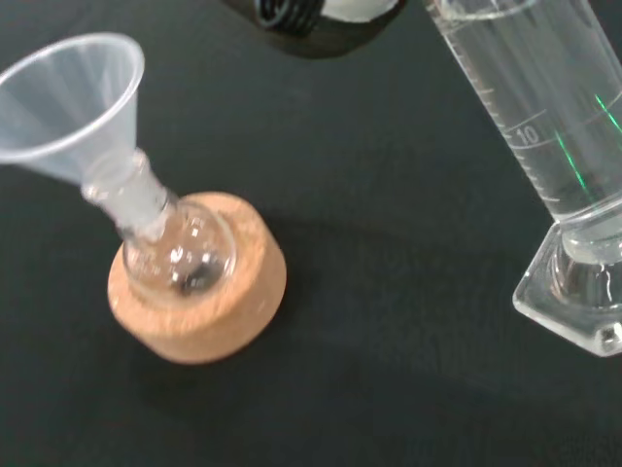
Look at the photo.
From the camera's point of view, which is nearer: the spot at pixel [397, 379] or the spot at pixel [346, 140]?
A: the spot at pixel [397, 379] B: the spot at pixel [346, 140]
A: the spot at pixel [397, 379]
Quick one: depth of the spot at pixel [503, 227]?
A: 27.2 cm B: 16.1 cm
A: 27.2 cm
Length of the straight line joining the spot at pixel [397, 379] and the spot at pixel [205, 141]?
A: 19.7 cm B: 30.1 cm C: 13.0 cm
A: 19.7 cm
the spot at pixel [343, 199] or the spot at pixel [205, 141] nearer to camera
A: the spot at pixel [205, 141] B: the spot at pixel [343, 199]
B: the spot at pixel [343, 199]
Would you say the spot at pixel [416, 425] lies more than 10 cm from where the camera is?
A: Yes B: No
A: Yes
